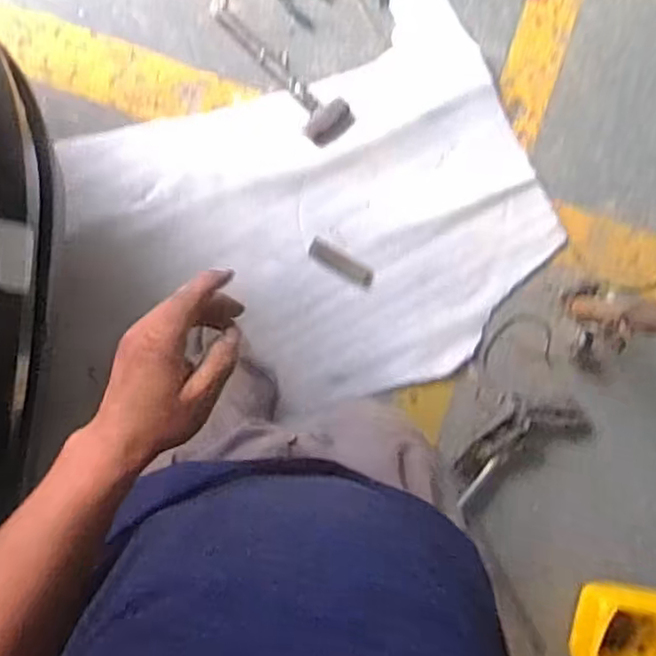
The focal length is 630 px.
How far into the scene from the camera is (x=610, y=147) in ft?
4.754

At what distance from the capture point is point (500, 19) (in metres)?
1.374

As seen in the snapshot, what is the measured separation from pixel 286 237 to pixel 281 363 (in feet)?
0.897

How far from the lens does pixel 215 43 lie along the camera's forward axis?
1.277 meters

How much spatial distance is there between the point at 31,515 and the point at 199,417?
0.409ft

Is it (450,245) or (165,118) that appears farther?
(450,245)

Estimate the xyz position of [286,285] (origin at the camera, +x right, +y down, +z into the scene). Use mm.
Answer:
(-90, -93, 1371)

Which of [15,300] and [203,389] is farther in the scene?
[15,300]

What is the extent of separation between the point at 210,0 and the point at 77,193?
1.617ft

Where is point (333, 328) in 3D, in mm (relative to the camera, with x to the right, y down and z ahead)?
(12, -1, 1386)

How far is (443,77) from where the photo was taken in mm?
1356

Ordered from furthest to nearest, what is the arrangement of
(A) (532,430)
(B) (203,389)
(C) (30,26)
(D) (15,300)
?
(A) (532,430) > (C) (30,26) > (D) (15,300) > (B) (203,389)

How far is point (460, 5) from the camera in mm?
1354

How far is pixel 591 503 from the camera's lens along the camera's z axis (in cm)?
149.3

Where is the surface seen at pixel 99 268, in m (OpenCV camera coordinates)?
(-0.469, -0.123, 1.274)

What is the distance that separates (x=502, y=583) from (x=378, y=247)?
792mm

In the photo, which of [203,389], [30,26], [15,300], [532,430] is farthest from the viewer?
[532,430]

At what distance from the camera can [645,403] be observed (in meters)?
1.541

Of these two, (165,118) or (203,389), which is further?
(165,118)

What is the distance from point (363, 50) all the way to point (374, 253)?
0.443 m

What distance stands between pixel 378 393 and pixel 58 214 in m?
0.753

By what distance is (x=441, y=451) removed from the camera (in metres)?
1.431

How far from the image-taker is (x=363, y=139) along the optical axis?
134.5 cm
